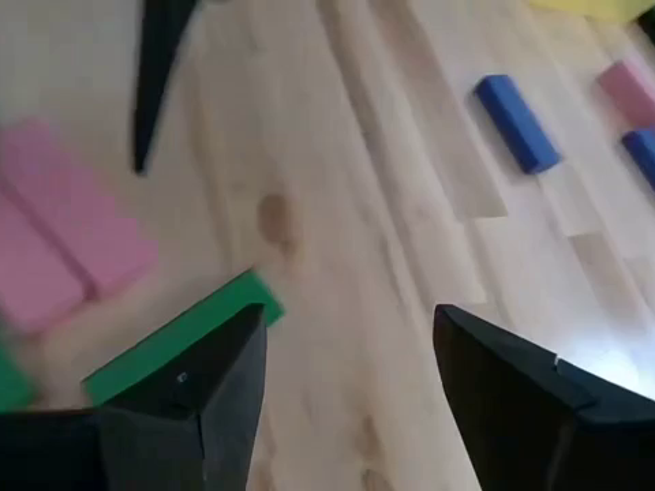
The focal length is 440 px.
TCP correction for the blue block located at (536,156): 130 millimetres right, 9 millimetres up
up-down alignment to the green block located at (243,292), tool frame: 25 millimetres down
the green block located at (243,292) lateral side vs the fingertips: Left
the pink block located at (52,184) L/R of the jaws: Left
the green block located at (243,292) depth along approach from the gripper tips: 65 millimetres
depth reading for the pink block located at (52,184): 166 millimetres
